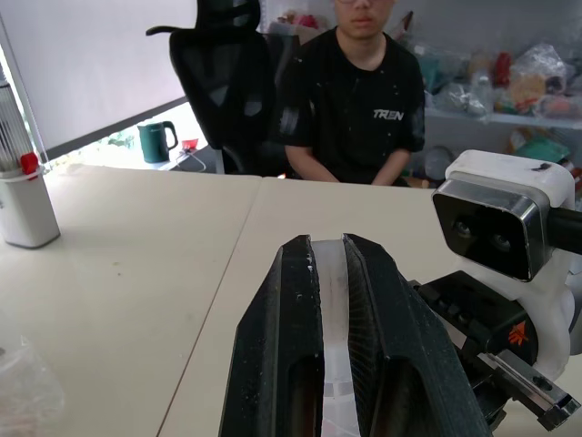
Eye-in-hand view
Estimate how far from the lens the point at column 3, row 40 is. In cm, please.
Estimated at 80.0 centimeters.

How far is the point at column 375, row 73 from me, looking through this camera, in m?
It's roughly 0.958 meters from the lens.

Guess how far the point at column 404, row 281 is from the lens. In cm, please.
7.6 centimeters, roughly.

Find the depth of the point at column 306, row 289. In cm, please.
Roughly 7.0 centimeters.

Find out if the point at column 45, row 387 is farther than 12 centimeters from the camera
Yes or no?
yes

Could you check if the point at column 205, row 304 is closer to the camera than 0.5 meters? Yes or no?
yes

